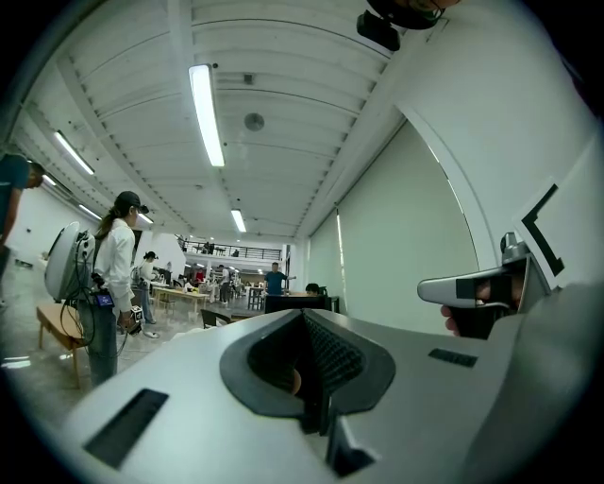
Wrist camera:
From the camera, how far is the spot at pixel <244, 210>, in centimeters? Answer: Approx. 351.5cm
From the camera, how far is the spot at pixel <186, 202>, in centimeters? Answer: Approx. 298.5cm
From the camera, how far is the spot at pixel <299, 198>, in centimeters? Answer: Approx. 314.5cm
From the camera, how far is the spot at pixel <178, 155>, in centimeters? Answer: Approx. 174.4cm
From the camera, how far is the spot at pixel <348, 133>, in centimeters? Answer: Approx. 167.5cm
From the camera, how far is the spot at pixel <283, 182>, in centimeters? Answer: Approx. 266.6cm
